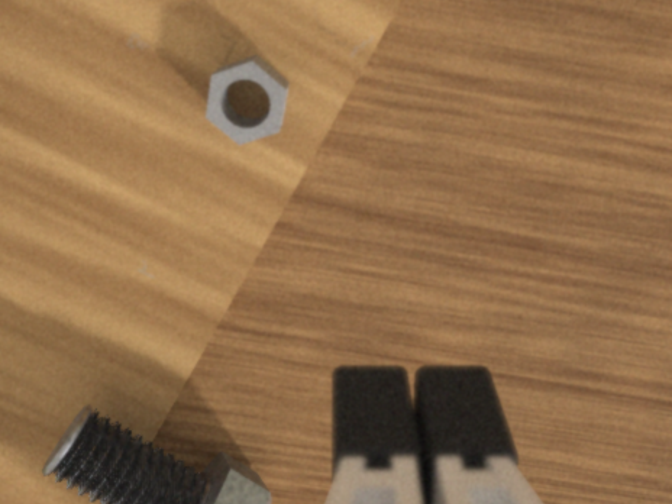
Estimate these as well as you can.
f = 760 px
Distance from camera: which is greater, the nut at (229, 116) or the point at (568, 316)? The point at (568, 316).
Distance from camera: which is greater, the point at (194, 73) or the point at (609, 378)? The point at (609, 378).
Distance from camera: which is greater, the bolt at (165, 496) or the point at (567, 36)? The bolt at (165, 496).
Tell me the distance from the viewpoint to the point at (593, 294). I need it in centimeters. Around 15.0 centimetres.
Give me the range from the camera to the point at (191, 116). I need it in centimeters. Around 13.6 centimetres.
